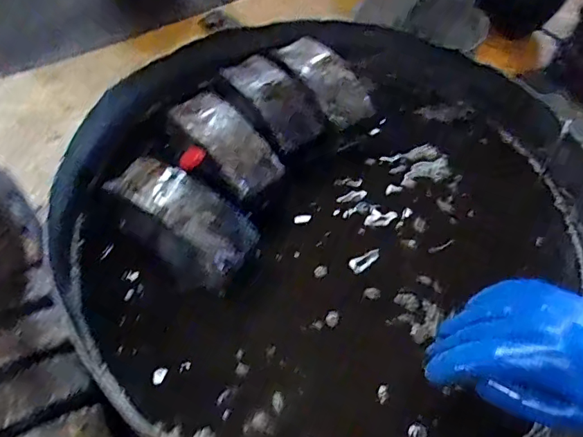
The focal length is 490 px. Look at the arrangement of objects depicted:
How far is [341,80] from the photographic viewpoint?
0.618 meters

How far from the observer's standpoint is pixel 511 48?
142.0 centimetres

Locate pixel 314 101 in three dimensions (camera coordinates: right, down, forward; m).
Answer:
(0.027, -0.141, 0.592)

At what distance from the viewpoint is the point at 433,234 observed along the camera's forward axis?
574 mm

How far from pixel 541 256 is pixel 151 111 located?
0.509 meters

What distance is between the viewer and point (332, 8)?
1.477 meters

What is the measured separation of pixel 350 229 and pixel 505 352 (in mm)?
237

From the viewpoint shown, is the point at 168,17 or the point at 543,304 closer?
the point at 543,304

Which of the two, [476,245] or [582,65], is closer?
[476,245]

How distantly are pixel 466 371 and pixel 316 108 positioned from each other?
1.120 feet

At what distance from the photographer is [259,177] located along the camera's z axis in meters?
0.554

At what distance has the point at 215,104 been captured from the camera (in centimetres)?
58.1

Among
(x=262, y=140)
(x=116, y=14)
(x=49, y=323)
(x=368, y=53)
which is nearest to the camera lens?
(x=262, y=140)

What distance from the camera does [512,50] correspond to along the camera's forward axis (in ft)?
4.620

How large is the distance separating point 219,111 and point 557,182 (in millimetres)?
409

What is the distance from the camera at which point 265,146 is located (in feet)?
1.813

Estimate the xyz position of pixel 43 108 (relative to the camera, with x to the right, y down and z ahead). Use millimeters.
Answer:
(-572, -254, 1139)

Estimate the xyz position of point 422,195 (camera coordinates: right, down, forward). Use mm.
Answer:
(157, -28, 594)

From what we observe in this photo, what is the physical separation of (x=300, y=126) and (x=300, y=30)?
0.157 meters

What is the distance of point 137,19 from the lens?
1.546 m

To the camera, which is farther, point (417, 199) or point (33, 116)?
point (33, 116)

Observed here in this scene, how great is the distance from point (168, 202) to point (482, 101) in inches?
16.79

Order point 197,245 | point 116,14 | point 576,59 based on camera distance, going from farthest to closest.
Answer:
1. point 116,14
2. point 576,59
3. point 197,245
